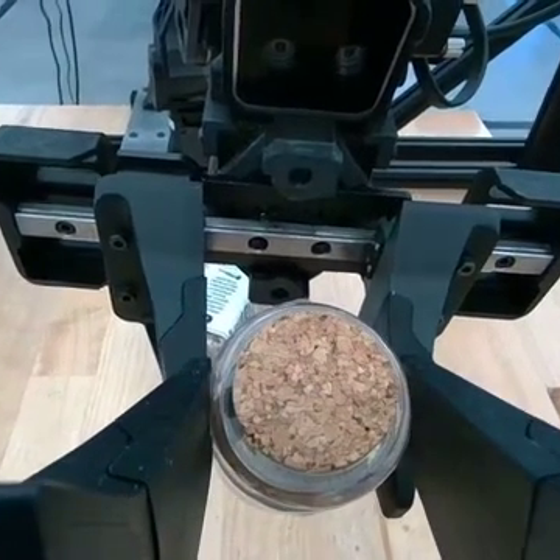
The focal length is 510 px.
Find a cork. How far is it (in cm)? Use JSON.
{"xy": [315, 380], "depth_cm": 8.9}
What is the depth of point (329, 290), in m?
0.43
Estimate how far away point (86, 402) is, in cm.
34.8
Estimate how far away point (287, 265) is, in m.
0.17
